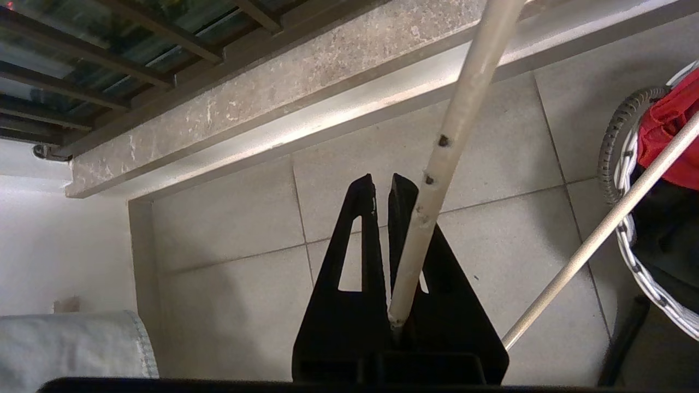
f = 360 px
Prompt: What is the direct line distance between the surface at (341, 185) and the surface at (179, 340)? Reply in plain English.
Response: Close to 0.749 metres.

Prompt: What is the direct line distance between the surface at (507, 84) and the surface at (302, 194)? Reply in plain English.
Response: Close to 0.552 metres.

Prompt: What is the direct line distance between the surface at (575, 34) and the surface at (169, 274)? Reply in plain English.
Response: Close to 1.252 metres.

Prompt: How far back from the lens is the surface at (341, 185)? Reply in plain English.
Response: Looks like 0.903 metres.

Prompt: Depth reading at the surface at (169, 274)? Reply in plain English.
Response: Approximately 1.160 metres.

Prompt: Relative to the camera, is the surface at (179, 340) farther off than the surface at (121, 321)? True or false?
Response: True.

Prompt: Looking at this photo, what's the depth of the surface at (507, 84)? Reply in plain English.
Response: It's about 0.736 metres away.

Prompt: How far away from the viewer does the surface at (302, 194) sit? Reply in plain English.
Response: Approximately 0.950 metres.

